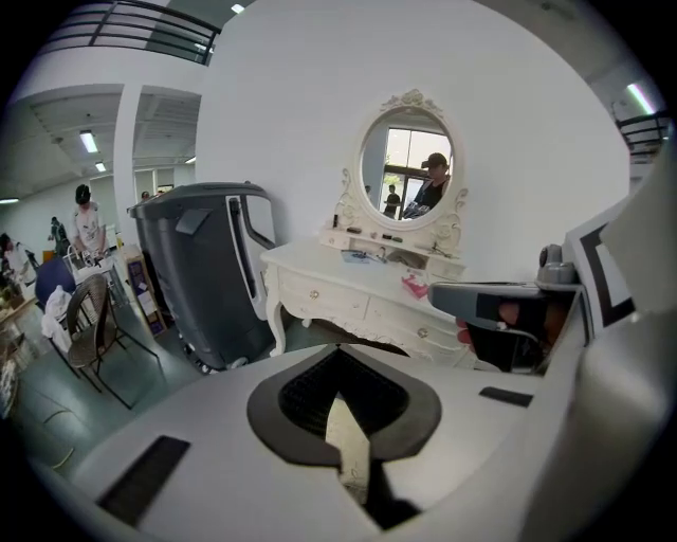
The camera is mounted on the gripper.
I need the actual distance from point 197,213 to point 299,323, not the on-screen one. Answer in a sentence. Measured in 3D, the distance from point 197,213 to point 299,323 is 109.0 cm.
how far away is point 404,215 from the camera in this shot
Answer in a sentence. Measured from the camera, point 404,215 is 74.3 cm away.
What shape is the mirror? Oval
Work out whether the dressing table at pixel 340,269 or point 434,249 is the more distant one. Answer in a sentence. Looking at the dressing table at pixel 340,269 and point 434,249, the one further back is point 434,249.
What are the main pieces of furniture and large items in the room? A white dressing table with a mirror, a large dark grey container and a brown chair
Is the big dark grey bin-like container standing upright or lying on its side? It is standing upright.
